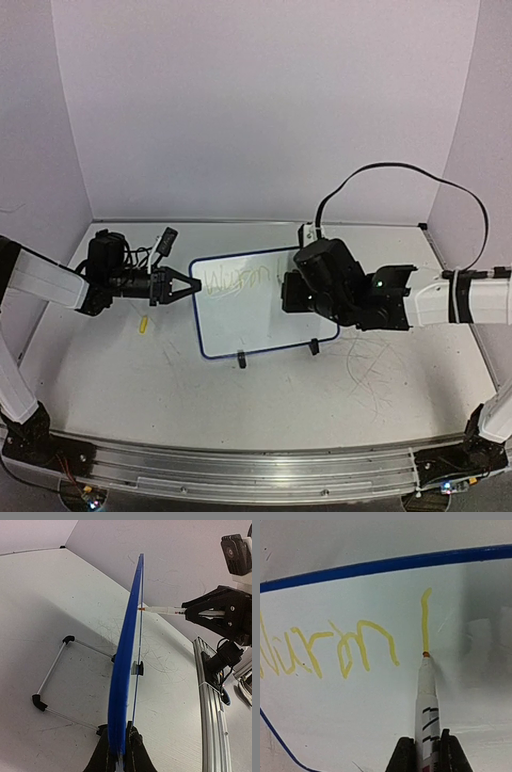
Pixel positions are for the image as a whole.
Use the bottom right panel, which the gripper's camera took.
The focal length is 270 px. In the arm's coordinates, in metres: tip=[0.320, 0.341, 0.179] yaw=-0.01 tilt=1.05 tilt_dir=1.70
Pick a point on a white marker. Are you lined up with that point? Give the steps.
White marker: at (426, 698)
Where the gripper would land if lowered vertically: (462, 755)
Offset right in the picture ≈ -0.004 m
Offset up in the picture ≈ 0.022 m
Picture right, in the arm's axes = (cos(yaw), sin(yaw)) = (cos(-0.01), sin(-0.01)) = (1.000, -0.010)
Picture up, in the arm's axes = (-sin(yaw), cos(yaw)) = (0.010, 1.000)
Move = offset right × picture right + offset up × picture up = -0.004 × (1.000, -0.010) + 0.022 × (0.010, 1.000) = (-0.004, 0.022) m
Target = tip + move = (0.320, 0.341) + (-0.004, 0.022) = (0.316, 0.363) m
Distance to move = √((-0.004)² + 0.022²) = 0.022 m
Lined up (within 0.02 m)? 0.022 ≥ 0.02, so no
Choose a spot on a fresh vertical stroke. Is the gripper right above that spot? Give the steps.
Fresh vertical stroke: at (426, 620)
Where the gripper would land if lowered vertically: (462, 755)
Offset right in the picture ≈ -0.005 m
Offset up in the picture ≈ 0.063 m
Picture right, in the arm's axes = (cos(yaw), sin(yaw)) = (cos(-0.01), sin(-0.01)) = (1.000, -0.010)
Picture up, in the arm's axes = (-sin(yaw), cos(yaw)) = (0.010, 1.000)
Move = offset right × picture right + offset up × picture up = -0.005 × (1.000, -0.010) + 0.063 × (0.010, 1.000) = (-0.004, 0.063) m
Target = tip + move = (0.320, 0.341) + (-0.004, 0.063) = (0.316, 0.404) m
Distance to move = √((-0.004)² + 0.063²) = 0.063 m
Lined up (within 0.02 m)? 0.063 ≥ 0.02, so no
